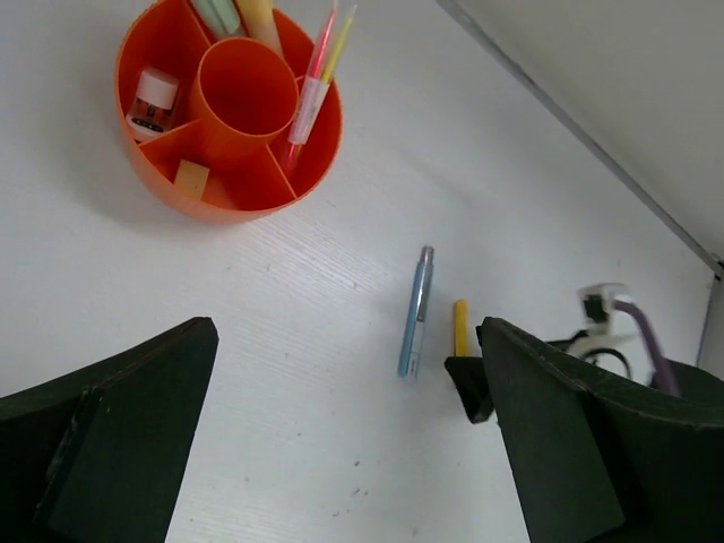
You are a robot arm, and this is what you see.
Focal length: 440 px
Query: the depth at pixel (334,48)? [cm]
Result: 30.6 centimetres
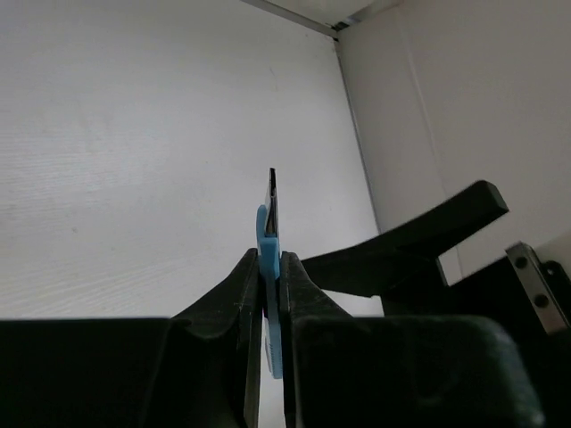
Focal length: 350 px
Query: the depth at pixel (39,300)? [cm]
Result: 31.7 centimetres
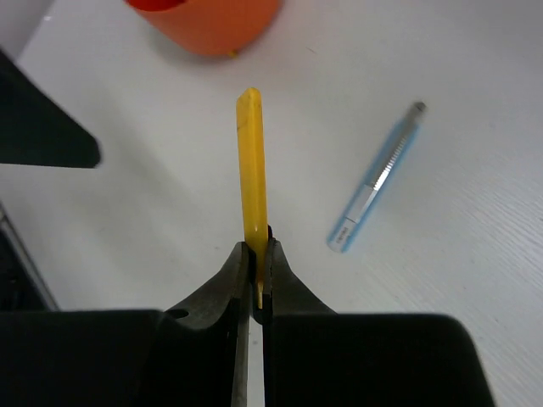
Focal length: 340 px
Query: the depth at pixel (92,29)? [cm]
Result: 44.9 centimetres
